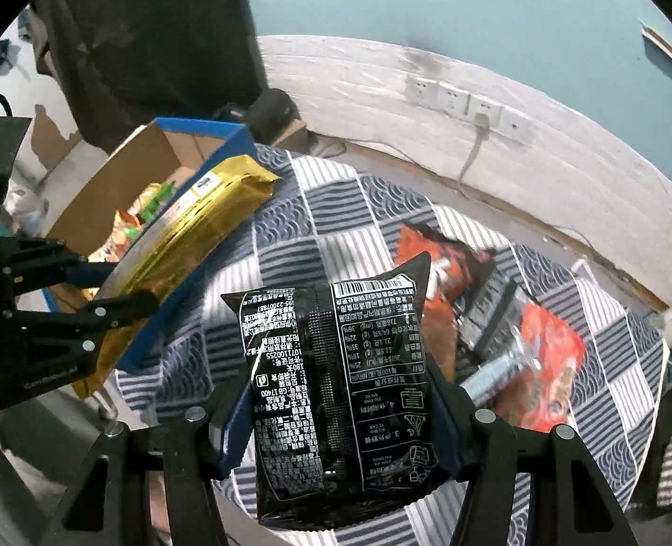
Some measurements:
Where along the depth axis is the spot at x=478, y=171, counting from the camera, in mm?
Approx. 696 mm
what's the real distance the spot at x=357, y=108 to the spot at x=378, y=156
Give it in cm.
Approx. 17 cm
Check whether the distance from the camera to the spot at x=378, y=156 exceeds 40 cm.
Yes
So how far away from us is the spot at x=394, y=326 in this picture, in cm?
Approx. 10 cm
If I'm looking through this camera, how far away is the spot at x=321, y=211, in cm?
Approx. 32 cm
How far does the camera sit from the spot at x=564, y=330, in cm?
Approx. 22 cm
